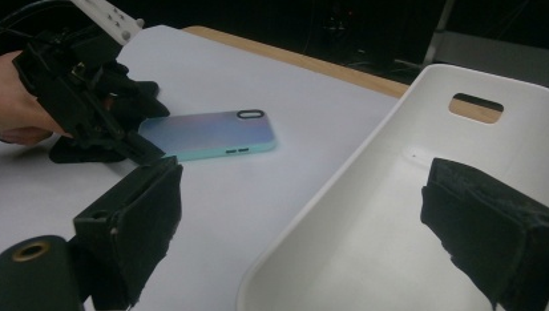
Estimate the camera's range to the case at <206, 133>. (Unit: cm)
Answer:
about 32.3 centimetres
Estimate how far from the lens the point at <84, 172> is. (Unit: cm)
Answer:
about 27.8 centimetres
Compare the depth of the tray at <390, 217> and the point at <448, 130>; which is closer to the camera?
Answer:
the tray at <390, 217>
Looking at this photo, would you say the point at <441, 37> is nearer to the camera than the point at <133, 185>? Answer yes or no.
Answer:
no
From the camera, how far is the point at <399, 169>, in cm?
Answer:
about 28.7 centimetres
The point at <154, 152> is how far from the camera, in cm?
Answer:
about 26.7 centimetres
